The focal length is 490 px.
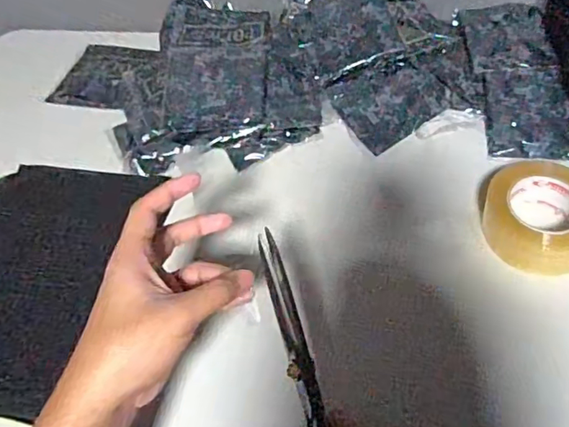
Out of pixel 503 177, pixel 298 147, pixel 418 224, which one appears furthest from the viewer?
pixel 298 147

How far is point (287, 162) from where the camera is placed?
2.099 feet

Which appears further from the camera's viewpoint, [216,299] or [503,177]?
[503,177]

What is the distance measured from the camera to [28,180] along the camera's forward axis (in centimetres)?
65.7

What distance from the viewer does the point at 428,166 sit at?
598 mm

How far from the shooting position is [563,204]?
50.8 cm

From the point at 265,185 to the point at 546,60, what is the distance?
1.350 ft

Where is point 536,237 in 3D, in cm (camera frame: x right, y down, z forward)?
(26.3, 2.5, 47.6)

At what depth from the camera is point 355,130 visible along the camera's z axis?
637 mm

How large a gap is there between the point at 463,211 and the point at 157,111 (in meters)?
0.399

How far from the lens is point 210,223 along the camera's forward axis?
0.436 metres

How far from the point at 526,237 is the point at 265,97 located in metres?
0.364

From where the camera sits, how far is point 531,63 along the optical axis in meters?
0.608

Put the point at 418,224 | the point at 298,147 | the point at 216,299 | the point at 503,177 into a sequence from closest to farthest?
the point at 216,299, the point at 503,177, the point at 418,224, the point at 298,147

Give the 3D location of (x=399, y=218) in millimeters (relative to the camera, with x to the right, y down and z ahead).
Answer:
(137, 4, 569)

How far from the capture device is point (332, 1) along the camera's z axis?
67.9cm

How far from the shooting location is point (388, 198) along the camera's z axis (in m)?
0.586

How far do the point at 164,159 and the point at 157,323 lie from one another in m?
0.333

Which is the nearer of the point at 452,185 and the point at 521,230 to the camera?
the point at 521,230

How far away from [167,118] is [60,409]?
38.8 cm

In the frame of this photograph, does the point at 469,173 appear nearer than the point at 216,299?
No

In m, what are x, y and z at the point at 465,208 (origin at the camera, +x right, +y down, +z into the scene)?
(0.215, -0.006, 0.555)
